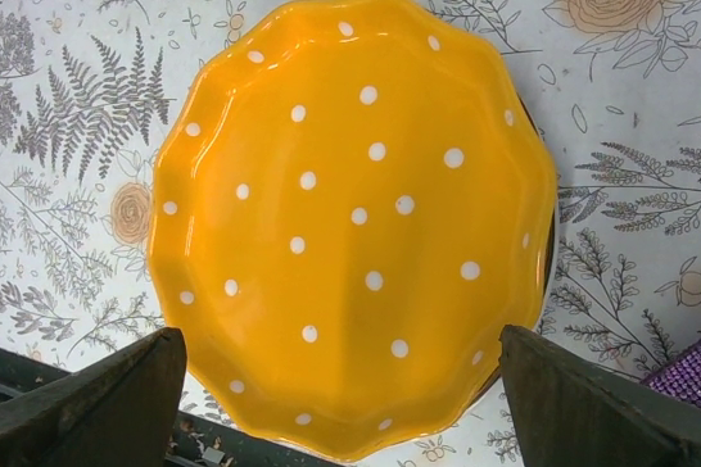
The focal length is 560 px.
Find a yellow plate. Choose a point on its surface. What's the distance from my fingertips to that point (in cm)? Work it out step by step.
Where the fingertips would meet: pixel (341, 338), depth ≈ 14.9 cm
Yellow plate: pixel (356, 171), depth ≈ 24.2 cm
Forward = object depth − fingertip depth = 24.2 − 14.9 = 9.3 cm
Right of the fingertips ≈ 0.6 cm
Down from the fingertips ≈ -6.2 cm
Straight-line distance = √(forward² + right² + down²) = √(9.3² + 0.6² + (-6.2)²) = 11.2 cm
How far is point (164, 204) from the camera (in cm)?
28.2
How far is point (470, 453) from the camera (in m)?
0.25
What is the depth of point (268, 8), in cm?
30.8
